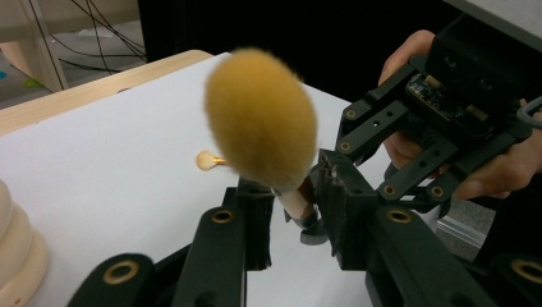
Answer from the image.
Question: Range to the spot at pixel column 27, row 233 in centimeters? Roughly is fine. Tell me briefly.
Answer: Close to 21 cm.

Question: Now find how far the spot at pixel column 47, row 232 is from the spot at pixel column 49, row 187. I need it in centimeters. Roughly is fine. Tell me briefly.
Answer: Around 6 cm, point to point.

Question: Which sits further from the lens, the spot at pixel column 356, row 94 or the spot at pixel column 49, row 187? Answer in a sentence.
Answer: I think the spot at pixel column 356, row 94.

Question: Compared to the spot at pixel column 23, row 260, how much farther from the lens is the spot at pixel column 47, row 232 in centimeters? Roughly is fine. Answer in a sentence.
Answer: The spot at pixel column 47, row 232 is 6 cm farther back.

